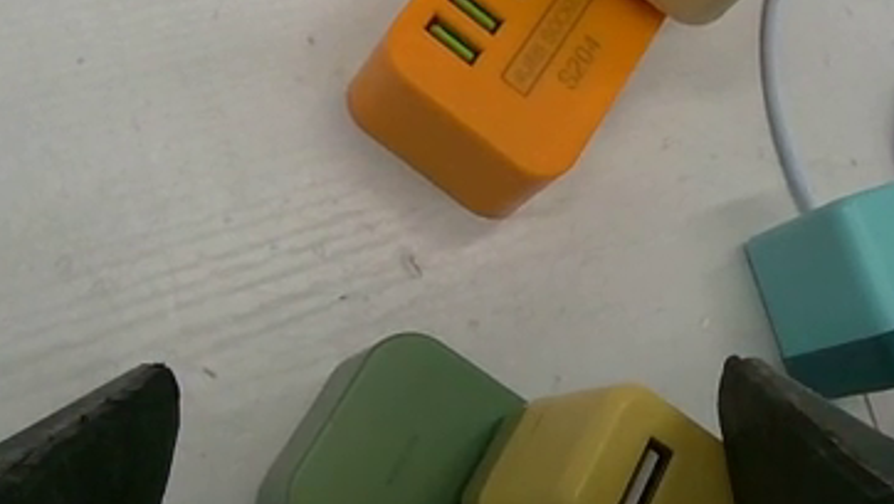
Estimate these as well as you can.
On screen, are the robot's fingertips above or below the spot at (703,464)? In the image, the robot's fingertips are above the spot at (703,464).
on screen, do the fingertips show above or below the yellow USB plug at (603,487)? In the picture, the fingertips are above the yellow USB plug at (603,487).
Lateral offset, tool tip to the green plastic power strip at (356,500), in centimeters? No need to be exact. 2 centimeters to the left to line up with the green plastic power strip at (356,500).
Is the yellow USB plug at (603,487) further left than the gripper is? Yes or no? no
